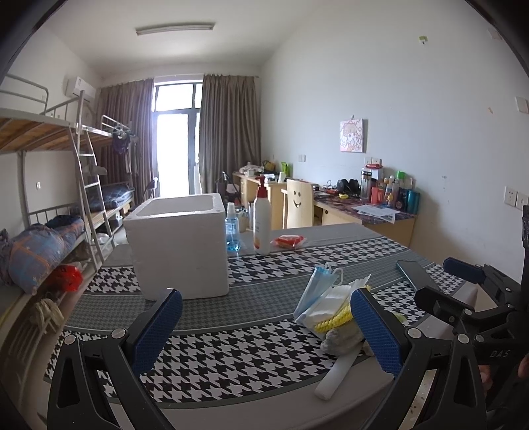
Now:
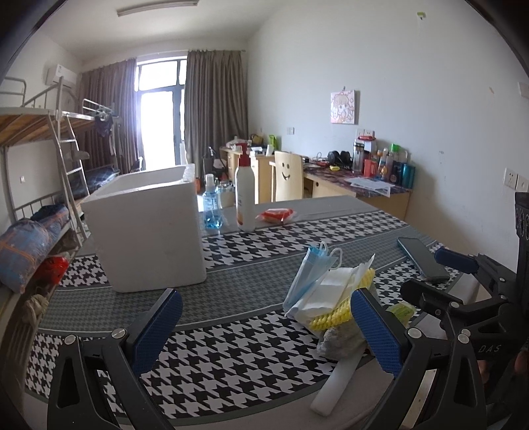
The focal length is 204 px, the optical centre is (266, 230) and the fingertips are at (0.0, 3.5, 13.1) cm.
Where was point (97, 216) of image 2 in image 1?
[137, 234]
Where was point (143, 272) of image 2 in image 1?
[175, 284]
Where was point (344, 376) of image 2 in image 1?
[342, 369]
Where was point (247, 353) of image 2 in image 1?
[264, 350]
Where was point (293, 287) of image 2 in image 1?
[302, 299]
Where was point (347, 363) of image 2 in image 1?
[345, 359]
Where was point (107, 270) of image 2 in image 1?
[141, 280]
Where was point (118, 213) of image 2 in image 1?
[158, 233]
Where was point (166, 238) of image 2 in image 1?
[198, 257]
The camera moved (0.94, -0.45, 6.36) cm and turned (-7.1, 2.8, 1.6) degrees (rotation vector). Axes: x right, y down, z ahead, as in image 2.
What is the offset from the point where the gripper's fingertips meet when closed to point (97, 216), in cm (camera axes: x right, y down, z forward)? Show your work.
In image 1: (137, 234)
Lens distortion: too large to triangulate
Estimated depth: about 19.0 cm
Right of the camera: about -21.2 cm
Down from the camera: about -1.7 cm
Offset = (right, down, depth) - fingertips = (-21.2, -1.7, 19.0) - (0.0, 3.5, 13.1) = (-21.2, -5.2, 5.9) cm
Is that point where the fingertips would close? no
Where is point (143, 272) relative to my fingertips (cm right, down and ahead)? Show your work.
In image 1: (175, 284)
Lens distortion: too large to triangulate
Estimated depth: about 25.0 cm
Right of the camera: about -17.5 cm
Down from the camera: about 6.0 cm
Offset = (right, down, depth) - fingertips = (-17.5, 6.0, 25.0) - (0.0, 3.5, 13.1) = (-17.5, 2.5, 11.9) cm
Is that point where the fingertips would close? no
